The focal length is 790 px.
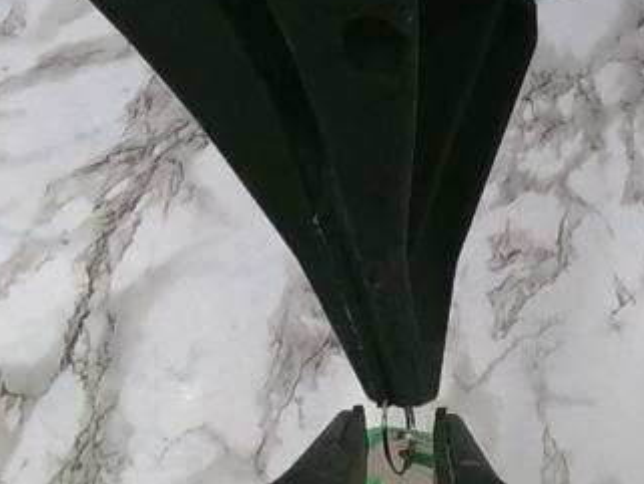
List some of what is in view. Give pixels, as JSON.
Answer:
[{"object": "thin wire ring", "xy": [392, 418]}, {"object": "tiny green-headed key", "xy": [392, 468]}]

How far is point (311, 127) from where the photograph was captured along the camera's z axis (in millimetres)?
119

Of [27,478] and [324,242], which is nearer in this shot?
[324,242]

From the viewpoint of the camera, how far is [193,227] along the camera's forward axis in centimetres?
42.7

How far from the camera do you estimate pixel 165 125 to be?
0.48 m

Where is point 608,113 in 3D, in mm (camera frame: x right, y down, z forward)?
(171, -77, 462)

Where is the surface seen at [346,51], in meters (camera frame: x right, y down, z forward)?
(0.003, -0.024, 0.102)

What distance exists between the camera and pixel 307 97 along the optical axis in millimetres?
116

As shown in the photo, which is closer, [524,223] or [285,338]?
[285,338]

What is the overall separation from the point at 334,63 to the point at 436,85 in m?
0.03

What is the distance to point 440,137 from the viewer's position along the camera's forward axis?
13.4cm

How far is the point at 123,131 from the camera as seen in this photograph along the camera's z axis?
48.1cm

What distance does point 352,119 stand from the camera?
0.360 feet

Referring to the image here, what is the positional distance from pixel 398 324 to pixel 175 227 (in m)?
0.30

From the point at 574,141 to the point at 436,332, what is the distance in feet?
1.10

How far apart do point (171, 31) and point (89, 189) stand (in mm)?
361

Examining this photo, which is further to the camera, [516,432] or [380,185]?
[516,432]

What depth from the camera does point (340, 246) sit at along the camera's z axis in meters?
0.13
